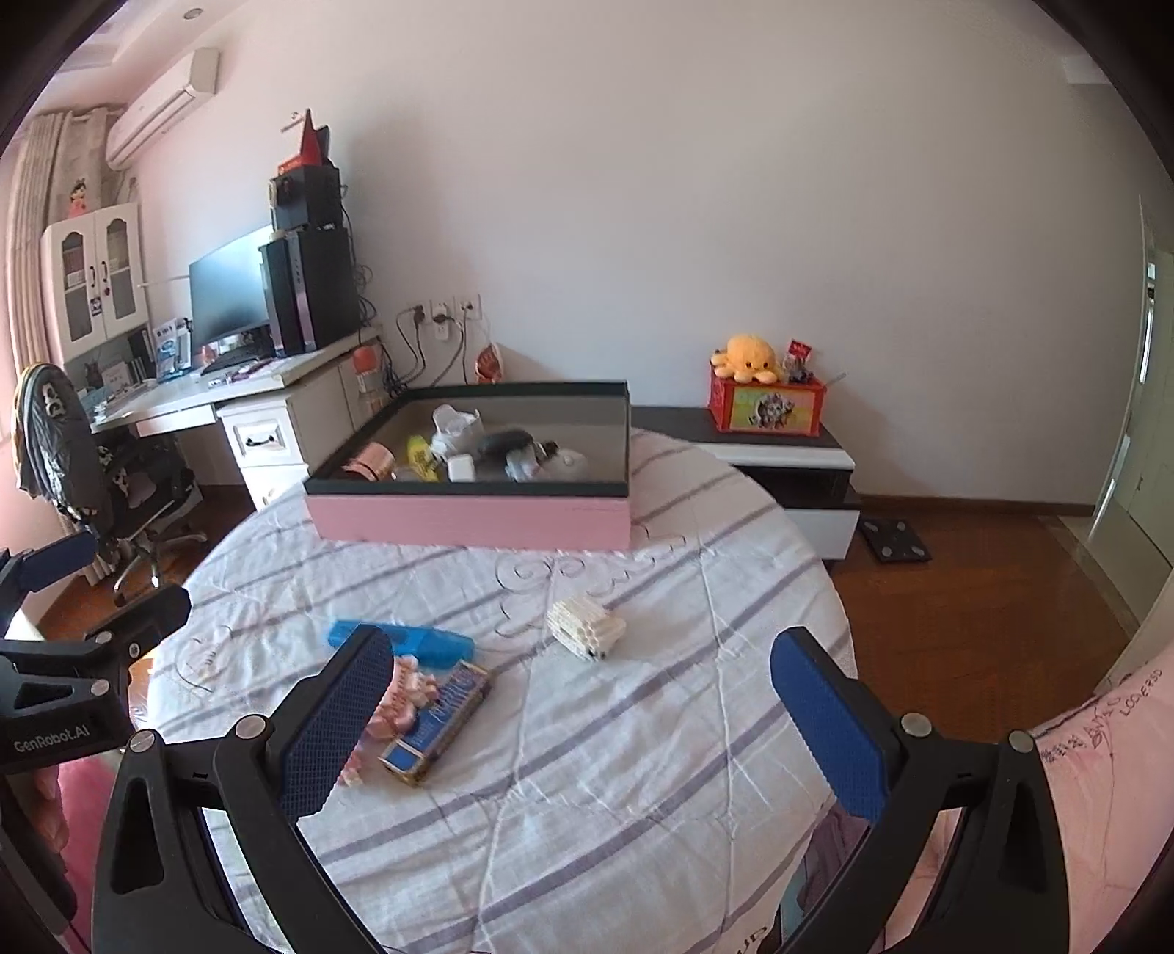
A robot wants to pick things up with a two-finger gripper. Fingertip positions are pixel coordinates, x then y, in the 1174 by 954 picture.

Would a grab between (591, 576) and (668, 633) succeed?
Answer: No

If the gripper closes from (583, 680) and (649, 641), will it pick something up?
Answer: No

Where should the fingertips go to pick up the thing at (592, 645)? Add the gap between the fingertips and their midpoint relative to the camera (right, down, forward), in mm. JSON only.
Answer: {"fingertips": [[557, 649], [620, 615]], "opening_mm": 47, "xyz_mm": [7, 78, 265]}

